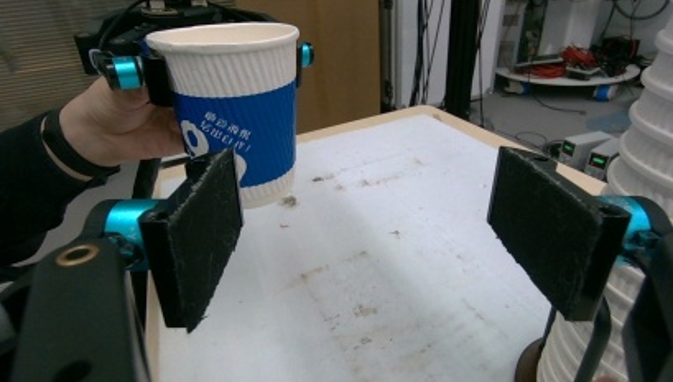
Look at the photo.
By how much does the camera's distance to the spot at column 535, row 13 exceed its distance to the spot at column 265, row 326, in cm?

259.0 centimeters.

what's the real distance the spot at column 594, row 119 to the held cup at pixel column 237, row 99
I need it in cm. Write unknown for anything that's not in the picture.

279.6 centimeters.

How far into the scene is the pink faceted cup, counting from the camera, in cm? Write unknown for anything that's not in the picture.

unknown

